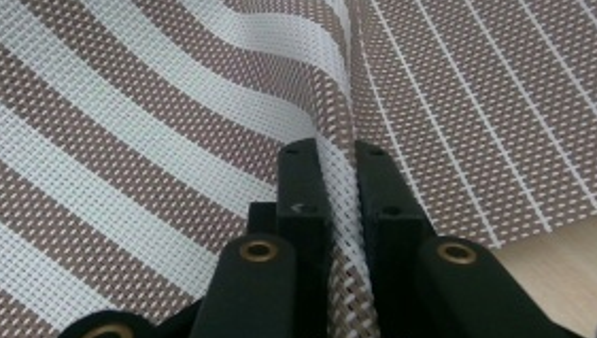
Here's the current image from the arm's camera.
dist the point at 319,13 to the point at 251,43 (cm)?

3.0 centimeters

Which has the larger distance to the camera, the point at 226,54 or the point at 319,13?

The point at 226,54

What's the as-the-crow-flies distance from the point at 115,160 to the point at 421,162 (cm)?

8.1 centimeters

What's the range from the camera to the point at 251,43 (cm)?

13.8 centimeters

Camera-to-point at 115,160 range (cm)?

12.4 centimeters

